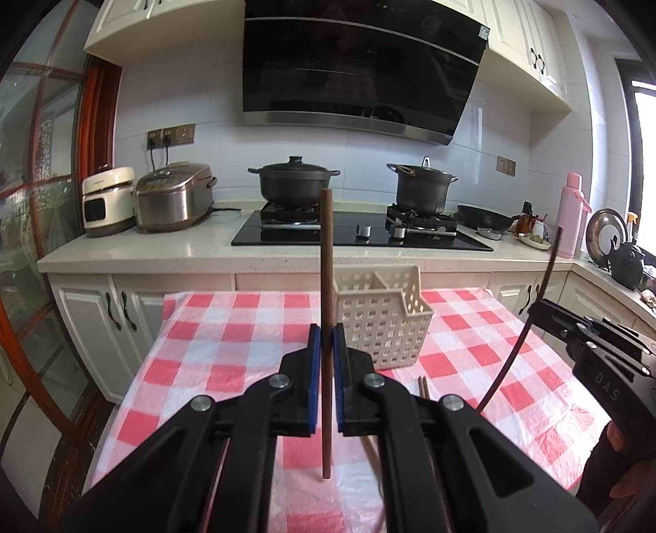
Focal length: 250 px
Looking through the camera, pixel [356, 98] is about 0.800 m away.
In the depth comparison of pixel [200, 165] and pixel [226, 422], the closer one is pixel [226, 422].
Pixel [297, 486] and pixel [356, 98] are 1.078 m apart.
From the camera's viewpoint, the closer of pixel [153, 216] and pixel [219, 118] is pixel [153, 216].
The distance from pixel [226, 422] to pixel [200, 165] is 0.939 m.
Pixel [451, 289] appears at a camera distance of 0.649 m.
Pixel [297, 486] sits 0.192 m from the camera.
